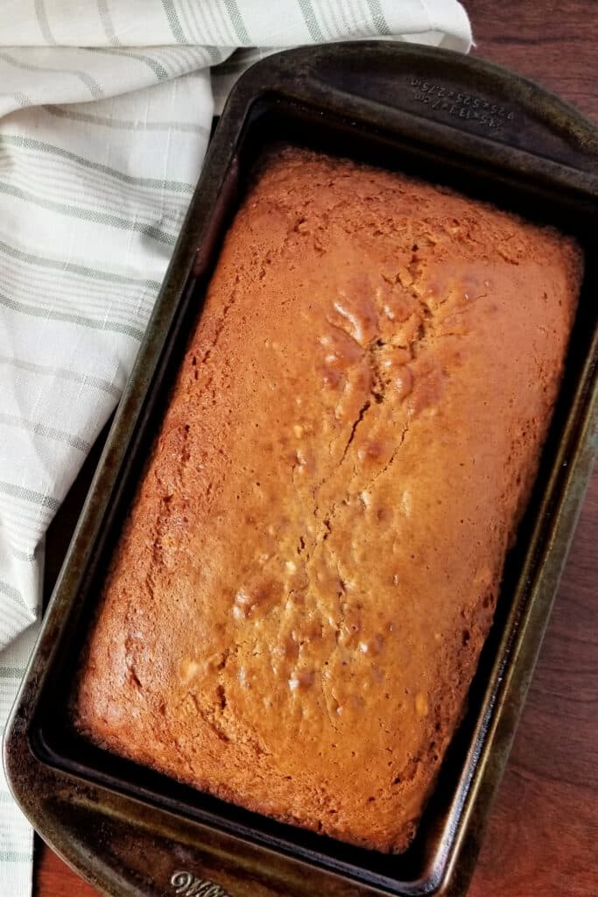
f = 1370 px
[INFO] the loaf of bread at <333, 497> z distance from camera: 465 mm
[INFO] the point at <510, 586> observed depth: 477 mm
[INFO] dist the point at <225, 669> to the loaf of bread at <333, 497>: 68 mm
